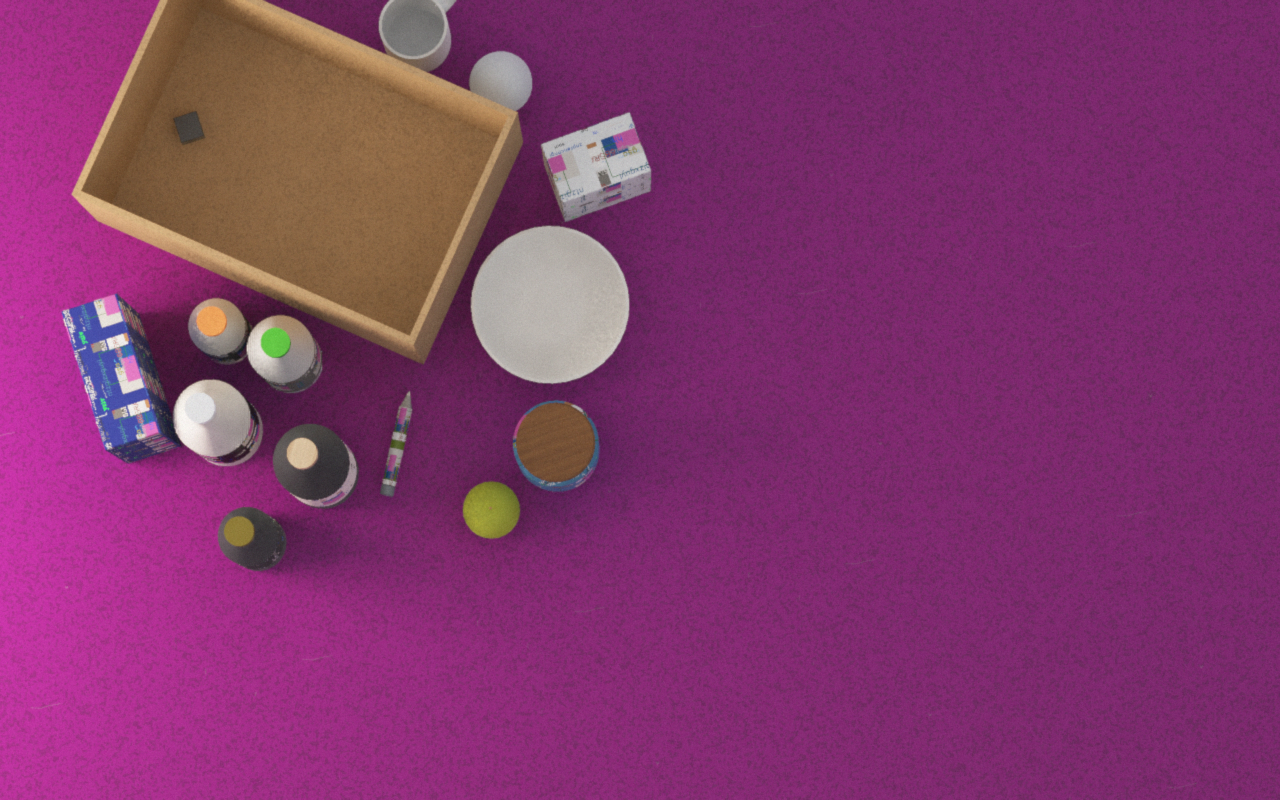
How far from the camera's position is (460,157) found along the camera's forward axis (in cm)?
478.0

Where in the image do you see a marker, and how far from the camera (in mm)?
(396, 447), 4743 mm

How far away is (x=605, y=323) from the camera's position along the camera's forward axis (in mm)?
4748

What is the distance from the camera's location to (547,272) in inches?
187.70

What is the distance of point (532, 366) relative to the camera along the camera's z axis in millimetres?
4738

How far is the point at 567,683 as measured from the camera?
4.738 metres

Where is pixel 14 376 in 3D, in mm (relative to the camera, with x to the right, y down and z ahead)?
(-664, -25, 4764)

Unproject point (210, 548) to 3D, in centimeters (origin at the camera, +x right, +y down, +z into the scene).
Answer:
(-45.4, 15.7, 474.9)

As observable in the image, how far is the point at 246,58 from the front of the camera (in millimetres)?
4789

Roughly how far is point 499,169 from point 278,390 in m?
0.350

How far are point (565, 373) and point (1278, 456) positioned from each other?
2.496ft

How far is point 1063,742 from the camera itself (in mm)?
4733

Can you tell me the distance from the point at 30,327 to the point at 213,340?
0.846 ft

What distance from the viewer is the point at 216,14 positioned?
479.1 cm

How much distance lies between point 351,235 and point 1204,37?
934 mm
